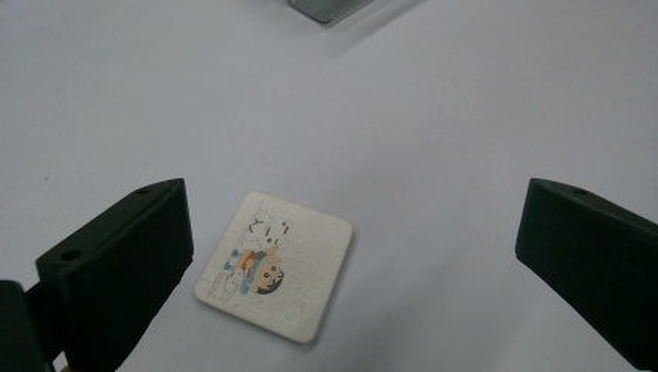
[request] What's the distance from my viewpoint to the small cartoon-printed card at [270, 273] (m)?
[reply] 0.150 meters from the camera.
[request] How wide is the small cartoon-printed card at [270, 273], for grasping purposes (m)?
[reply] I'd put it at 0.057 meters.
